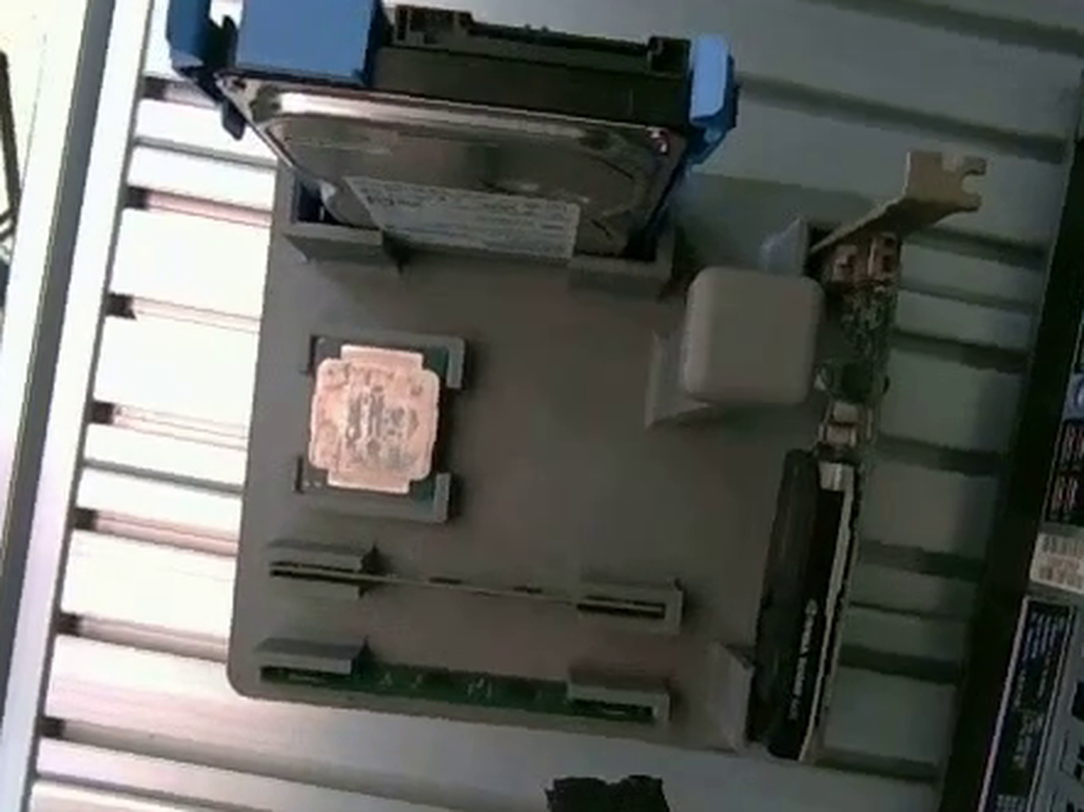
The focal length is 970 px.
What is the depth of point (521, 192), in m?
0.249
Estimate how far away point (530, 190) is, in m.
0.245
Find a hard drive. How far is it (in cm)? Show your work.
Position in the image: (432, 126)
Opposite edges: (196, 85), (695, 163)
Size in the image = sqrt((695 - 196)**2 + (163 - 85)**2) = 505 px
Real size ~ 11.1 cm
Depth = focal length * real size / size in the image = 970 * 11.1 / 505 = 21.3 cm
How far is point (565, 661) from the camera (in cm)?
35.4
